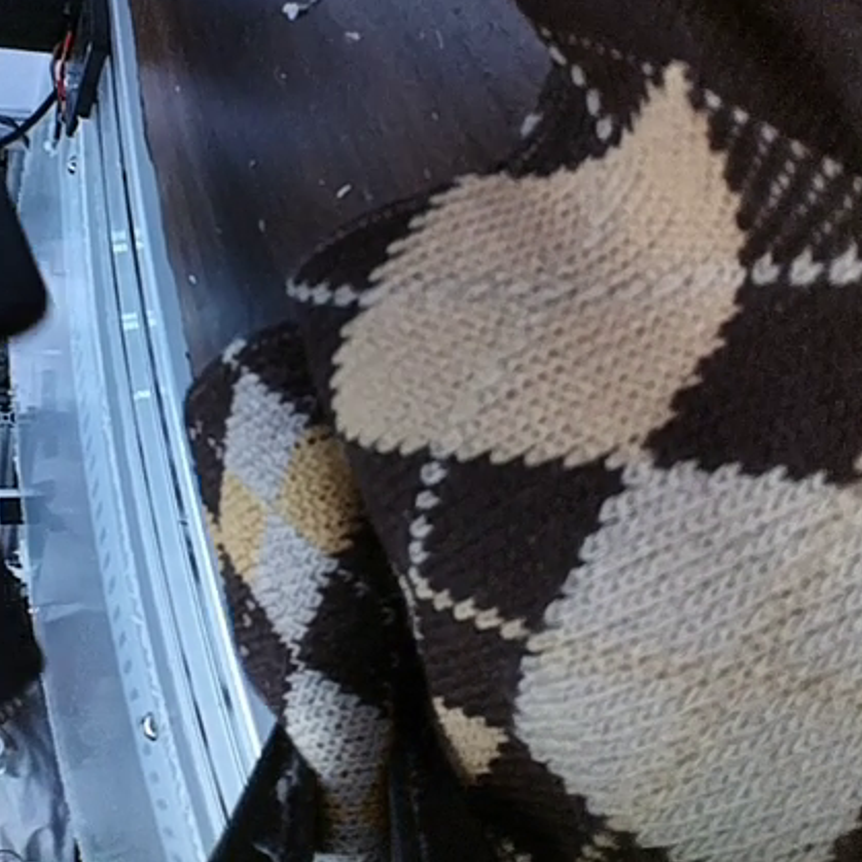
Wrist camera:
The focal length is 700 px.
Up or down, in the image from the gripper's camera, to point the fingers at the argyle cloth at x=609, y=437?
For the fingers to point right at the argyle cloth at x=609, y=437, the wrist-cam view says move up.

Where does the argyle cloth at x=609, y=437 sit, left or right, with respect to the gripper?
To bring the tool in line with the argyle cloth at x=609, y=437, nudge it right.

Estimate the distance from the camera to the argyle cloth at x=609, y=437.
Along the camera's viewing axis, the argyle cloth at x=609, y=437 is 59 millimeters out.

